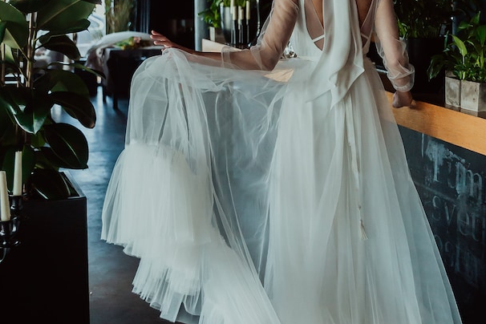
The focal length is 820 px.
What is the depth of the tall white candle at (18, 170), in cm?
233.2
